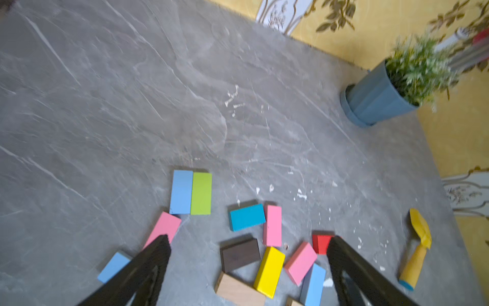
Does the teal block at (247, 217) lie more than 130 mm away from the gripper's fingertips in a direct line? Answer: yes
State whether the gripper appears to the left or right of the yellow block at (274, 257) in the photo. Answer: left
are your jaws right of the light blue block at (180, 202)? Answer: yes
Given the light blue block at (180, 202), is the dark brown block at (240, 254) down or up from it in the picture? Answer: down
